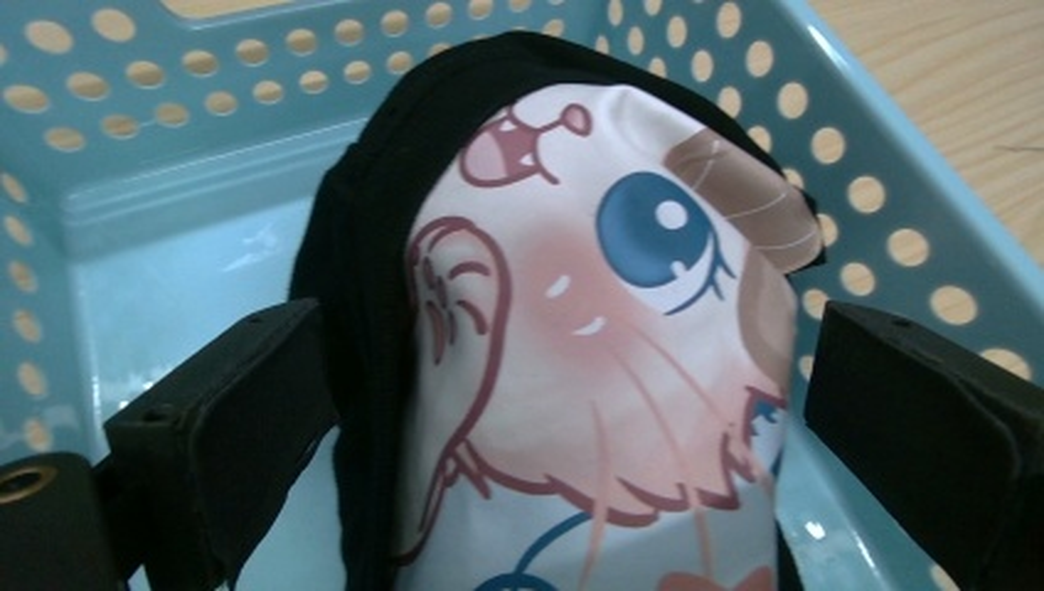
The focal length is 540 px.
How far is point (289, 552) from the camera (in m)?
0.139
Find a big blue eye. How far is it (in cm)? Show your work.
Pixel: (658, 235)
Edge pixels: (611, 187), (705, 291)
Apparent span = √((705 - 611)² + (291 - 187)²) = 140 px
True span ≈ 2.3 cm
Distance from the camera = focal length × true span / apparent span = 540 × 2.3 / 140 = 8.9 cm
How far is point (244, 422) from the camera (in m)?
0.068
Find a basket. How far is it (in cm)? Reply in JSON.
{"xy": [183, 116], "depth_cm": 16.9}
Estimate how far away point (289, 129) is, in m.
0.189
